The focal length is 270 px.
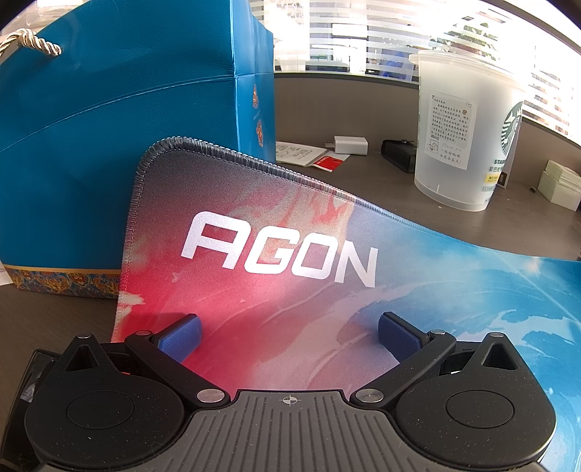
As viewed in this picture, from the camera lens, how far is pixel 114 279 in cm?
15.9

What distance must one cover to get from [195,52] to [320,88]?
1.073 ft

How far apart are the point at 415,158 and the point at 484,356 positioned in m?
0.313

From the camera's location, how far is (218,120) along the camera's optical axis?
112 mm

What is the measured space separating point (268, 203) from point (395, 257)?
0.106 m

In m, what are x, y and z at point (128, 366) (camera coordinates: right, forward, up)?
(-0.061, 0.082, -0.041)

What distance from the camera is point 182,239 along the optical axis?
10.7 centimetres

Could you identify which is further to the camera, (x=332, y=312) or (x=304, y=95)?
(x=304, y=95)

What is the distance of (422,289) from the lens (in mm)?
172

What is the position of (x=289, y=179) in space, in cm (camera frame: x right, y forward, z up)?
(-0.2, 12.0, 3.4)

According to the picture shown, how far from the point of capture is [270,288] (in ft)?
0.483

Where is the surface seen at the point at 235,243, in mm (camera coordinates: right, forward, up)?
(-26, 120, 6)

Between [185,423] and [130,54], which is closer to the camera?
[185,423]

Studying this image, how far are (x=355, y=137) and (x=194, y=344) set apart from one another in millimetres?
364

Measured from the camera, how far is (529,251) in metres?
0.216

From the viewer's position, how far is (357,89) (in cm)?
34.7

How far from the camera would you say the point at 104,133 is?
0.106 m

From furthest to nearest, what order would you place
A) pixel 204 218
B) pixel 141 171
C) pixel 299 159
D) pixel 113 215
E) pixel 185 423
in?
pixel 299 159 > pixel 113 215 > pixel 204 218 > pixel 141 171 > pixel 185 423

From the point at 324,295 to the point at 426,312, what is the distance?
68 mm

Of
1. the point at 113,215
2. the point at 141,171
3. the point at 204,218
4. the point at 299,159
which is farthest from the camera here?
the point at 299,159

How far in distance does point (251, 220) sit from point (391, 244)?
10.8 cm

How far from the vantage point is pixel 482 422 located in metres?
0.044

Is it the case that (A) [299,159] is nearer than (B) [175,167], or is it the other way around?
(B) [175,167]
